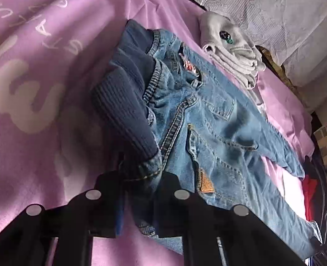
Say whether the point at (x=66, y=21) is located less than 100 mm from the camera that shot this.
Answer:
No.
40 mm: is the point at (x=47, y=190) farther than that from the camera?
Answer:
Yes.
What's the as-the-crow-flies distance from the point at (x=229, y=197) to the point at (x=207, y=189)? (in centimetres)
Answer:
Approximately 3.8 cm.
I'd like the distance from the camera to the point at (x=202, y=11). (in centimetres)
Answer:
Approximately 63.4 cm.
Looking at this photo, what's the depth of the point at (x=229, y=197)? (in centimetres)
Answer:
Approximately 19.5 cm.
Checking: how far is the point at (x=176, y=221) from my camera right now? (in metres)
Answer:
Approximately 0.075 m.
